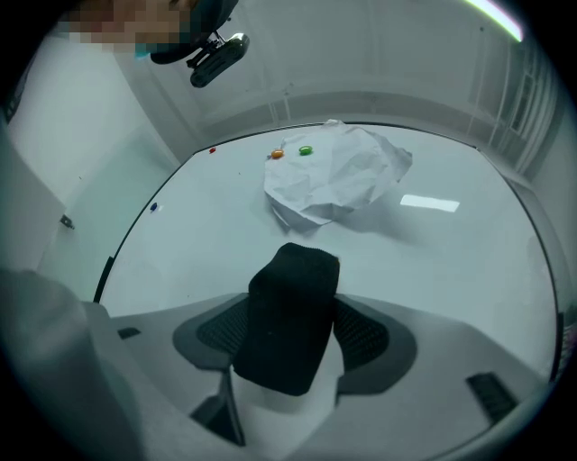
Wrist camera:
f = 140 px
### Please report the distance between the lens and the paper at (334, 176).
around 174 millimetres

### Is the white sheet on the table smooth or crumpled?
The sheet is crumpled.

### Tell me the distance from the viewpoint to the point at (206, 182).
around 311 millimetres

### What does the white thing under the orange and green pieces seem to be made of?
It seems to be made of paper.

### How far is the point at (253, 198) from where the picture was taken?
around 219 millimetres

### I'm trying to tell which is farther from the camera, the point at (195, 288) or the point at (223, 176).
the point at (223, 176)

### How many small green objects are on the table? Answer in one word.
One

